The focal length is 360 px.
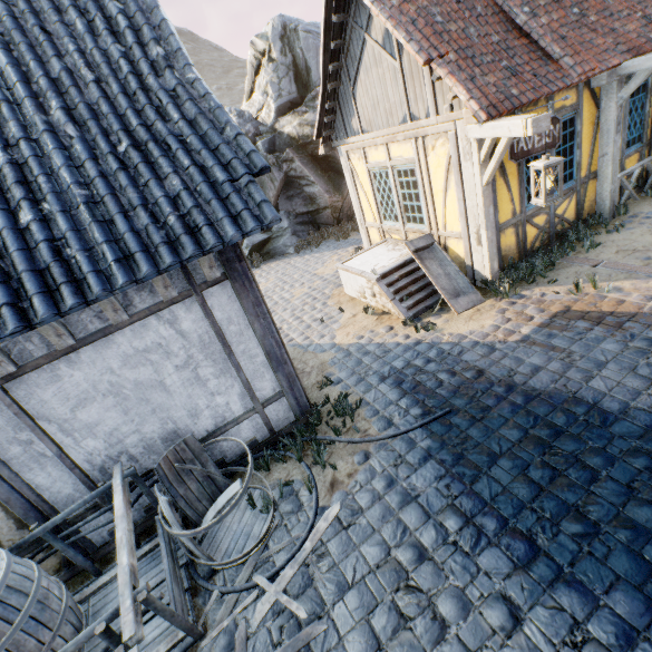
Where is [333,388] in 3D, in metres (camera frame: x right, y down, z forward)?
(0.14, 0.98, 5.71)

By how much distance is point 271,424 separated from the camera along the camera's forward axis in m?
4.99

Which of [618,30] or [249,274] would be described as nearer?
[249,274]

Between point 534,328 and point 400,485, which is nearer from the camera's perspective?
point 400,485

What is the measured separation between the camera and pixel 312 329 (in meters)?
7.57

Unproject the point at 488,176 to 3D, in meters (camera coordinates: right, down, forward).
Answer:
(2.57, -2.35, 5.49)

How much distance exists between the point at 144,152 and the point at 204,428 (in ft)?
10.3

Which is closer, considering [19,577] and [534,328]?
[19,577]

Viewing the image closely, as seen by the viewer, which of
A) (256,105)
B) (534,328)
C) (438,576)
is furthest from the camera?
(256,105)

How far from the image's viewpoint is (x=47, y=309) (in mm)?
2635

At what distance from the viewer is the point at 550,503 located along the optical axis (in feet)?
10.9

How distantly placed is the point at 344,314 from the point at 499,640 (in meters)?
5.69

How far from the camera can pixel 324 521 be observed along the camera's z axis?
3.86m

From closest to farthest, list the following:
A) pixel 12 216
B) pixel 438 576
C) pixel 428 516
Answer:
1. pixel 12 216
2. pixel 438 576
3. pixel 428 516

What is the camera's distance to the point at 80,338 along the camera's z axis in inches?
141

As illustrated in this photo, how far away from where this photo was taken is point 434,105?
577 cm

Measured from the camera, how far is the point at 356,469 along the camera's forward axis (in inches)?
169

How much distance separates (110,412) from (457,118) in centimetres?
631

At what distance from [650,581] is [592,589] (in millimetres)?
408

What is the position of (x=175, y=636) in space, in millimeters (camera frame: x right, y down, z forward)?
(-1318, 2732, 3240)

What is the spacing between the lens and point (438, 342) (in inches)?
230

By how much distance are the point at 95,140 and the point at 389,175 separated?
5.84m

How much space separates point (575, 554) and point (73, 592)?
5000 mm
